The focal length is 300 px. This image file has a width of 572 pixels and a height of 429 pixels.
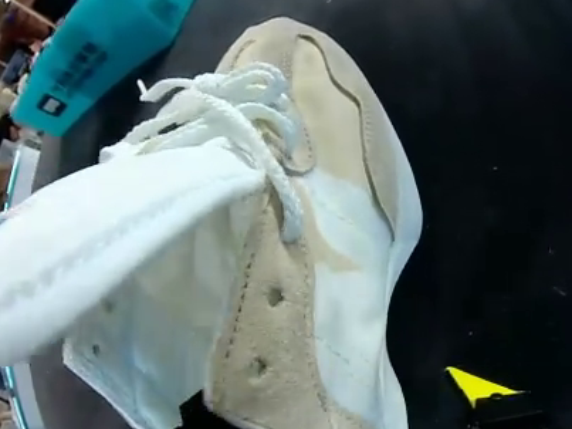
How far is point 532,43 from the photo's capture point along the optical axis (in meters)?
0.131

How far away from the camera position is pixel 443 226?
136 mm

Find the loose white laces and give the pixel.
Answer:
(224, 111)

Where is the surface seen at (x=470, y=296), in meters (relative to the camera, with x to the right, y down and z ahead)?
(0.090, 0.039, 0.122)

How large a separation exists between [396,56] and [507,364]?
0.655 feet

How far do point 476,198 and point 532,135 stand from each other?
0.182 ft

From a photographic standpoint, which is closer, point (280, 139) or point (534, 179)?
point (280, 139)

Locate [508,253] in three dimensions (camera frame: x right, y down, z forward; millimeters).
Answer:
(109, 17, 117)

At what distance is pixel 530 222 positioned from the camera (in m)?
0.115

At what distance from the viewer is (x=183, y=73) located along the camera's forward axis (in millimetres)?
275

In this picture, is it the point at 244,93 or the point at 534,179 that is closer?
the point at 244,93

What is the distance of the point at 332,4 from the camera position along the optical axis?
21.1cm

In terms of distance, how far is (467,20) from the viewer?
15.6 cm

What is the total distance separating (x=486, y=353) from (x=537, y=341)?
29 mm

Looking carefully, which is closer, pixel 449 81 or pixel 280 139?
pixel 280 139

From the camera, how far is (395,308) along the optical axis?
0.138 metres

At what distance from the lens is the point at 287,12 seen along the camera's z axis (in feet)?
0.760

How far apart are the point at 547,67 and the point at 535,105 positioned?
40mm
